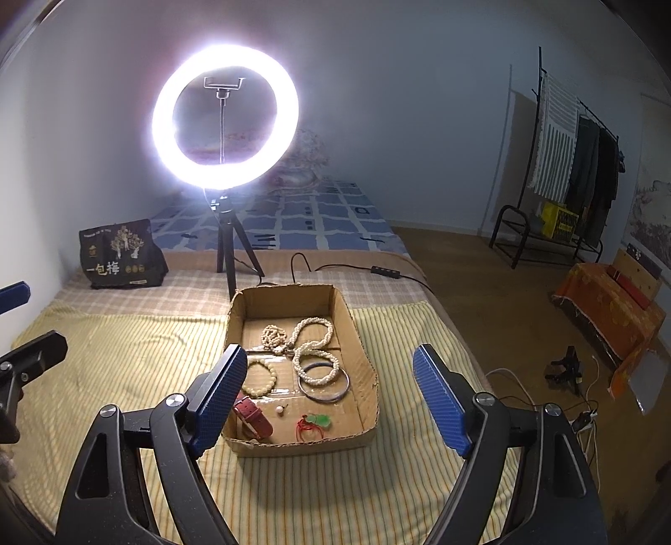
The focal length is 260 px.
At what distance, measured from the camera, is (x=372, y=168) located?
5.331 feet

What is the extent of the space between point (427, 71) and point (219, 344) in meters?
1.90

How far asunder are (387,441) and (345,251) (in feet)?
1.67

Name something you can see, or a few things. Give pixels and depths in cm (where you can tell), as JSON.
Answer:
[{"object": "single pearl earring", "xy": [279, 410], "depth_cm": 28.8}, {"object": "open cardboard box", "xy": [345, 342], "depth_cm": 37.7}, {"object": "red watch strap", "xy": [251, 416], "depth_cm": 22.8}, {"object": "striped cloth", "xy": [125, 356], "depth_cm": 31.9}, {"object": "beaded bracelet", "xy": [259, 380]}, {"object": "metal bangle", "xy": [325, 387]}]

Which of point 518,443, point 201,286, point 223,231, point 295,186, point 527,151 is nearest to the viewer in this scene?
point 518,443

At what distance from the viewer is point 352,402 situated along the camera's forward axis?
0.31m

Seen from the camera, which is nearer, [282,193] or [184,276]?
[184,276]

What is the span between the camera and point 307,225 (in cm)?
88.1

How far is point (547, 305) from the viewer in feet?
3.66

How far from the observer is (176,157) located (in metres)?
0.36

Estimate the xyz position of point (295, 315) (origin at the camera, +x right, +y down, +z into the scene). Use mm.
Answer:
(-61, 65, 445)

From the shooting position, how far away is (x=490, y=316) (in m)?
1.02

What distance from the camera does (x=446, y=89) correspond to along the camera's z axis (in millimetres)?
1293

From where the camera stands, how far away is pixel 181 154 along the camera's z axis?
0.36m

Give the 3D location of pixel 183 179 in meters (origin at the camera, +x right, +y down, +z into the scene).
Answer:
(-0.264, -0.178, 0.385)

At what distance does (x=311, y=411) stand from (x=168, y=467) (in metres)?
0.28

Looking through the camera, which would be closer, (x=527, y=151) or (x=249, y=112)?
(x=249, y=112)

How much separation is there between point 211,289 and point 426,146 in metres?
1.68
